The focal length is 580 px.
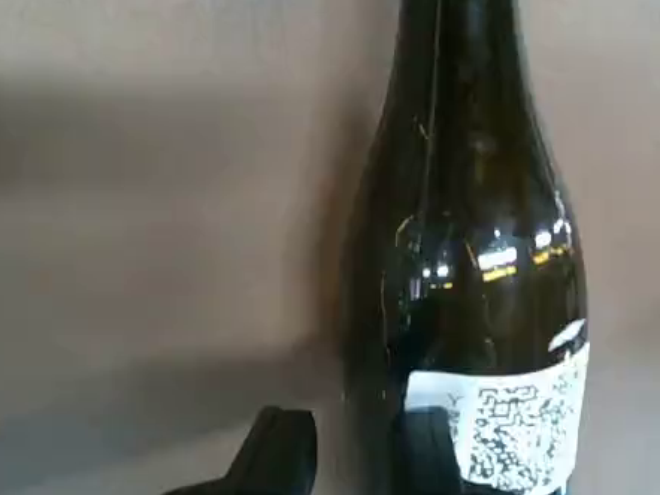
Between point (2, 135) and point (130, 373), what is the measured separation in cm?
8.3

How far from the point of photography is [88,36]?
0.544 feet

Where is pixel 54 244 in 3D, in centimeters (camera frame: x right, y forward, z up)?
(-8.0, 17.8, 0.1)

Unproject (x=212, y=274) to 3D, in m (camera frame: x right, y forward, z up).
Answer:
(-0.039, 0.202, -0.009)

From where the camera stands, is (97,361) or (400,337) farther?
(97,361)

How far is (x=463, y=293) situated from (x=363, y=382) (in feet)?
0.147

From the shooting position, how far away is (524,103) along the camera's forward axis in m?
0.157

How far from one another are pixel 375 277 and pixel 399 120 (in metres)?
0.046

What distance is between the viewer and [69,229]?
178 millimetres

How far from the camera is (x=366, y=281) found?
0.564 ft

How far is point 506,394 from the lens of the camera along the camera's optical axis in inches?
6.26

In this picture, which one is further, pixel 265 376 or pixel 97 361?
pixel 265 376

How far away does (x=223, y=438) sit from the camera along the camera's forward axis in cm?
22.3

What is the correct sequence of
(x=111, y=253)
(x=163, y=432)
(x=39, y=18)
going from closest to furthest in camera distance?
(x=39, y=18), (x=111, y=253), (x=163, y=432)

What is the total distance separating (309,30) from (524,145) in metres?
0.082

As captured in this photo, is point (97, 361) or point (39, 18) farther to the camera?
point (97, 361)

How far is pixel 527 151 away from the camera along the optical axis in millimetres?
157

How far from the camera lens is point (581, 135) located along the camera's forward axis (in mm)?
260

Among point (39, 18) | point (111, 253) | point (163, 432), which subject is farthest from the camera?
point (163, 432)

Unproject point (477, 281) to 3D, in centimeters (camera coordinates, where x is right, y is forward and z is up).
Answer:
(4.0, 15.5, -0.9)

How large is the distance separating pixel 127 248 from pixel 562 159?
19.0 cm

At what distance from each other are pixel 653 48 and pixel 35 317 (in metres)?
0.283

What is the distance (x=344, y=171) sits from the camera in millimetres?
212
